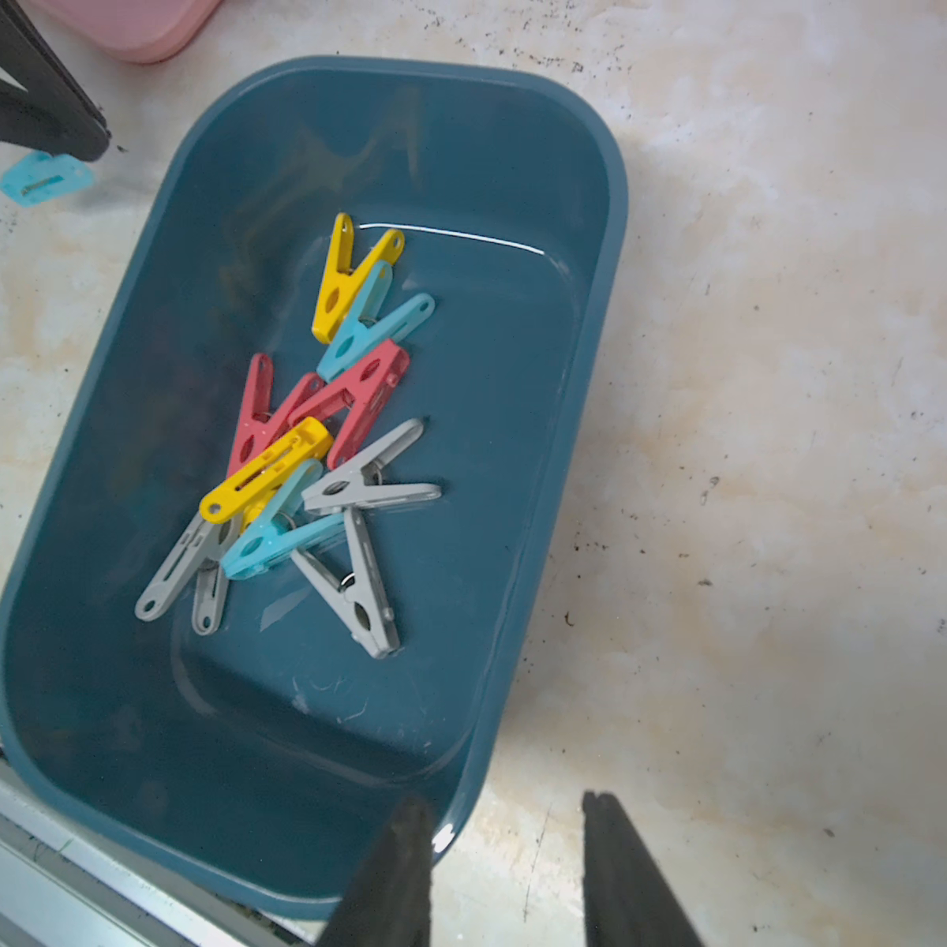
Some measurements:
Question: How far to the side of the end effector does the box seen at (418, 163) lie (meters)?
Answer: 0.043 meters left

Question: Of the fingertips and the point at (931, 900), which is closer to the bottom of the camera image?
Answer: the point at (931, 900)

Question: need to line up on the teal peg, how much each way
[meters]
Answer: 0.230 meters left / 0.102 meters up

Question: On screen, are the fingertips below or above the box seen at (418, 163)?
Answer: below

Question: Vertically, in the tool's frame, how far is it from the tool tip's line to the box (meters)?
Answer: 0.104 meters up

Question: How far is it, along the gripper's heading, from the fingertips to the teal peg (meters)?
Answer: around 0.231 meters

